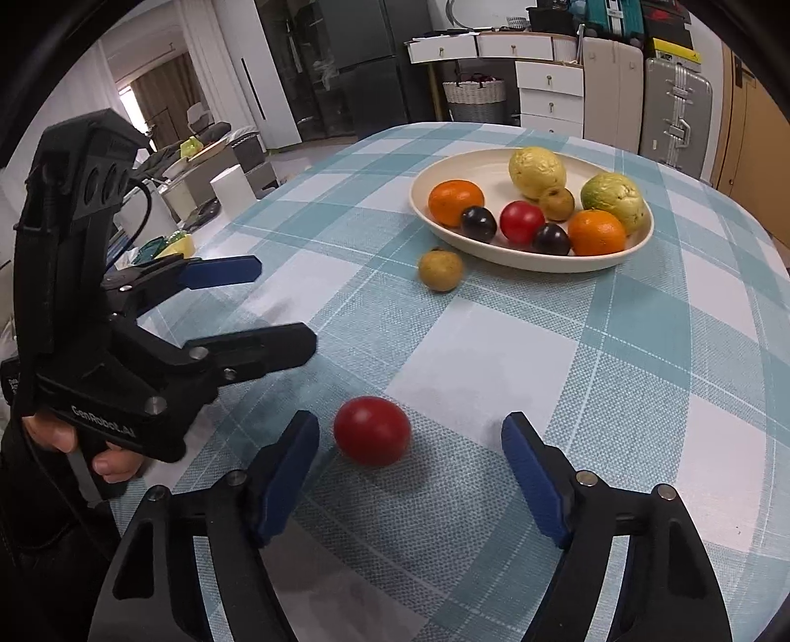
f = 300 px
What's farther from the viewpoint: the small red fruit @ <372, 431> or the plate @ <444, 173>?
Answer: The plate
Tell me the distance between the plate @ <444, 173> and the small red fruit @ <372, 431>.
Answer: About 26.9cm
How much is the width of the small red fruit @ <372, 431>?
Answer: About 3.4cm
